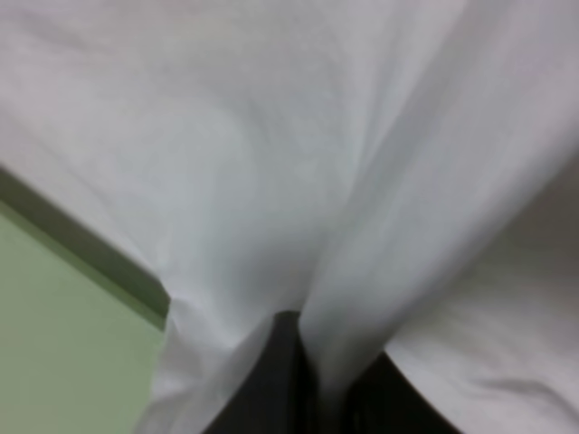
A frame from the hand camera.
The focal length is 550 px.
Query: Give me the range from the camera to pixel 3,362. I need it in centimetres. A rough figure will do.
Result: 24 cm
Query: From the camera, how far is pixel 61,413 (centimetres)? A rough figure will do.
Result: 23 cm
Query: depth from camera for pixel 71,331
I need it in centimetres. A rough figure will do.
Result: 22 cm
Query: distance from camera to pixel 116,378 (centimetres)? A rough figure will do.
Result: 22 cm
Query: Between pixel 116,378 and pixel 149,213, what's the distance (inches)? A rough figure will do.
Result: 3 in
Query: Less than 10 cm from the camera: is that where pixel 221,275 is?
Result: no
